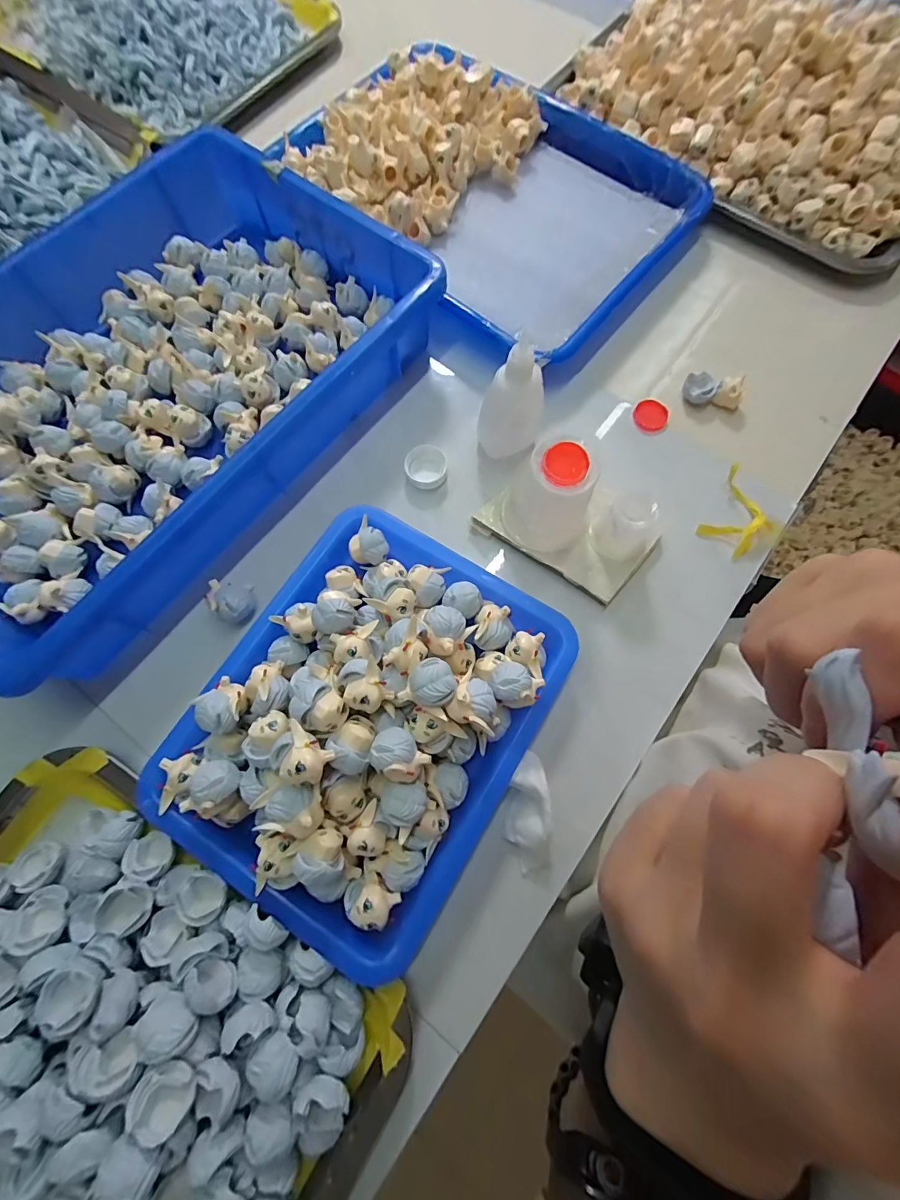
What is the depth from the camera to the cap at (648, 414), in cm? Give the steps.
Opposite edges: (631, 415), (669, 415)
Real span parallel to the image plane ≈ 2.9 cm
Apparent span = 669 - 631 = 38 px
Focal length ≈ 440 px
Distance from the camera = focal length * real span / apparent span = 440 * 2.9 / 38 = 33.6 cm
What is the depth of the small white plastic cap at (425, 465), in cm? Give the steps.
Opposite edges: (425, 444), (425, 491)
Real span parallel to the image plane ≈ 3.5 cm
Apparent span = 491 - 444 = 47 px
Distance from the camera = focal length * real span / apparent span = 440 * 3.5 / 47 = 32.8 cm
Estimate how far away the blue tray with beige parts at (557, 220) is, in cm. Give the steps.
Opposite edges: (636, 138), (481, 357)
Real span parallel to the image plane ≈ 22.4 cm
Apparent span = sqrt((636 - 481)^2 + (357 - 138)^2) = 268 px
Distance from the camera = focal length * real span / apparent span = 440 * 22.4 / 268 = 36.8 cm
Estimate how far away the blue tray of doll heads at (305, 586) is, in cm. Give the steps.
Opposite edges: (470, 560), (265, 911)
Real span parallel to the image plane ≈ 22.9 cm
Apparent span = sqrt((470 - 265)^2 + (911 - 560)^2) = 406 px
Distance from the camera = focal length * real span / apparent span = 440 * 22.9 / 406 = 24.8 cm
